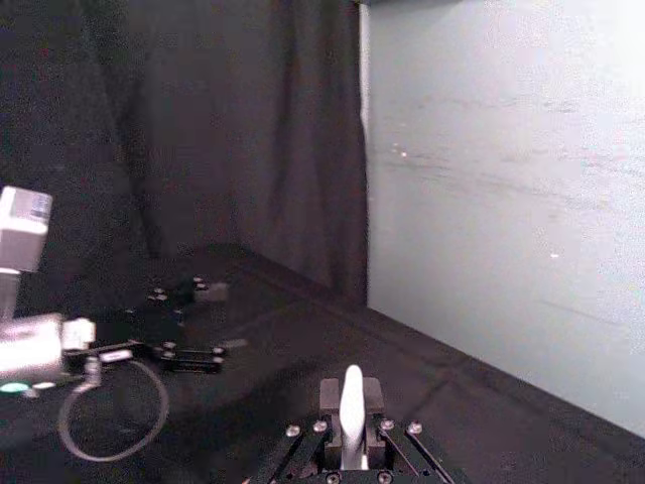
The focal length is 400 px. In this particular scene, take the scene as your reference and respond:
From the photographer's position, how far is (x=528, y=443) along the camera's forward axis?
37.5 cm

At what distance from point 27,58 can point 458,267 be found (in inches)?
33.12

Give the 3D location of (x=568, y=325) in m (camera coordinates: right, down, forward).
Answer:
(0.438, 0.146, 0.698)

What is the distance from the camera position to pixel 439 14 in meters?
0.71

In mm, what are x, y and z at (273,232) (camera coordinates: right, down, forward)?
(-114, -24, 939)

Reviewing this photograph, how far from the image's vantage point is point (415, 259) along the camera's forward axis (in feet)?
2.97

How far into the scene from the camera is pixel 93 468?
37.2 cm

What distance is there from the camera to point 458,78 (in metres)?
0.72

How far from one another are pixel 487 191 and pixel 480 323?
0.28 meters

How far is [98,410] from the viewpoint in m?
0.44

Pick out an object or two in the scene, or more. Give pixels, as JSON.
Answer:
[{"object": "spoon", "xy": [350, 402]}]

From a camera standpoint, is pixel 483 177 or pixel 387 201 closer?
pixel 483 177

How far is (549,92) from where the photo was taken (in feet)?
2.03

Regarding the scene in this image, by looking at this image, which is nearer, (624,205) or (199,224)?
(624,205)

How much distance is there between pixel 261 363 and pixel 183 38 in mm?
588

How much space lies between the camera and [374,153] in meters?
0.91

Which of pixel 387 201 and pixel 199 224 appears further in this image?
pixel 387 201

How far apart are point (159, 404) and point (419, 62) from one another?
723mm
